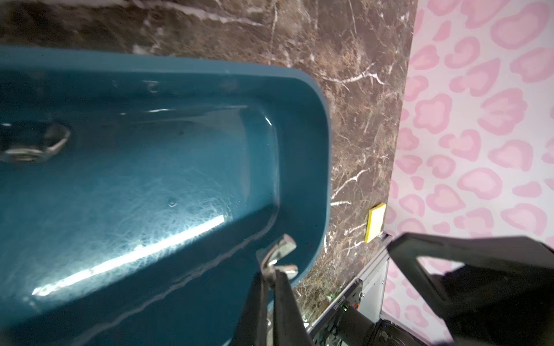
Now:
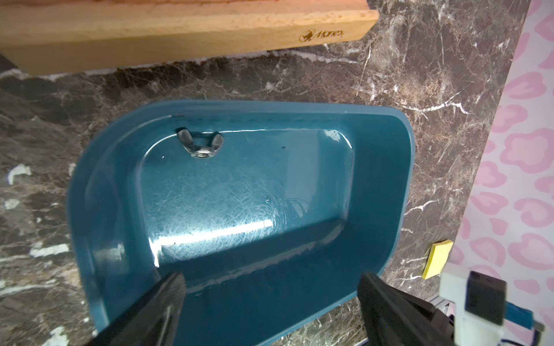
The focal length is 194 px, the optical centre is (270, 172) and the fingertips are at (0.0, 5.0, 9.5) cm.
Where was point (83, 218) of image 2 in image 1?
out of view
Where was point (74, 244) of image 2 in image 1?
out of view
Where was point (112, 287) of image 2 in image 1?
out of view
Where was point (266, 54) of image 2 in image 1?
[122, 4]
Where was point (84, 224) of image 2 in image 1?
out of view
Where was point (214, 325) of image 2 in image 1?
out of view
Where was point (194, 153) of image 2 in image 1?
[4, 155]
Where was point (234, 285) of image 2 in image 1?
[138, 321]
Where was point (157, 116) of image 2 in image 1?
out of view
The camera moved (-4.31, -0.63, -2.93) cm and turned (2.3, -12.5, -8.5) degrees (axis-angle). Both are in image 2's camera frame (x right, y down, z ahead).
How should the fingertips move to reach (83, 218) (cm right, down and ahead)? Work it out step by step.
Same point in image 1: out of view, so can't triangulate
Depth ≈ 8.3 cm
Right of the camera = (x - centre x) × depth / focal length = (83 - 270) × 8.3 / 194 = -8.0 cm
Down from the camera = (y - centre y) × depth / focal length = (218 - 172) × 8.3 / 194 = 2.0 cm
Offset = (right, down, depth) - fingertips = (-8.0, 2.0, 8.3) - (0.0, 5.0, 9.5) = (-8.0, -3.0, -1.2) cm
Is that point where the fingertips would close? no
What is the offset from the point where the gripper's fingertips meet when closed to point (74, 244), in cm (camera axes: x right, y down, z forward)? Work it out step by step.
Same point in image 1: out of view, so can't triangulate
Depth ≈ 8.4 cm
Right of the camera ≈ -8.5 cm
Down from the camera ≈ 2.9 cm
Offset = (right, down, depth) - fingertips = (-8.5, 2.9, 8.4) - (0.0, 5.0, 9.5) = (-8.5, -2.1, -1.1) cm
Is that point where the fingertips would close? no
